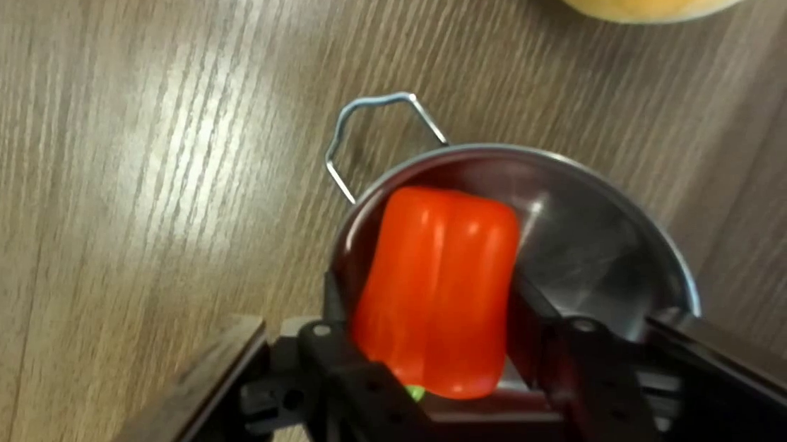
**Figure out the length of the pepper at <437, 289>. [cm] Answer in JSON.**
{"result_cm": 5.6}

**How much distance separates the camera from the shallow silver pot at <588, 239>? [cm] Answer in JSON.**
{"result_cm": 16.8}

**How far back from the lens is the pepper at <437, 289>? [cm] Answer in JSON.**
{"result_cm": 14.3}

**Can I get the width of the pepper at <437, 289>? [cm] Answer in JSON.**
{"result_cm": 3.9}

